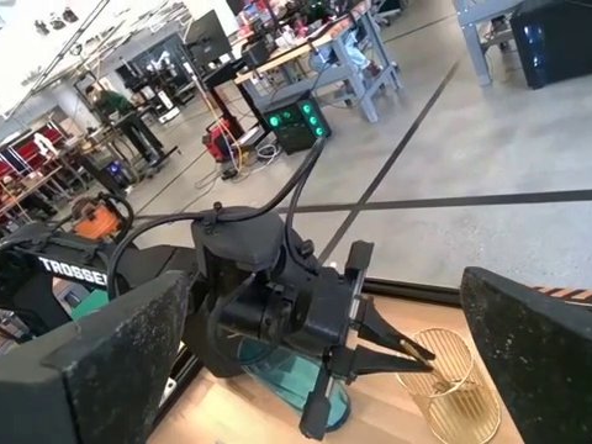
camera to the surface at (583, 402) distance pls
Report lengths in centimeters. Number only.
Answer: 7.2
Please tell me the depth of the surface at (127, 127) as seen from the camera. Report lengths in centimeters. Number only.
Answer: 523.6
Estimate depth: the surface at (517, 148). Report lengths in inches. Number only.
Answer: 89.2
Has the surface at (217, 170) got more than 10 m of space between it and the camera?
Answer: Nope.
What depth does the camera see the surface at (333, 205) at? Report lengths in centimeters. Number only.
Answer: 288.8
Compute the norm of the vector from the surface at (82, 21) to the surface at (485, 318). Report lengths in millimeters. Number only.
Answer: 5863
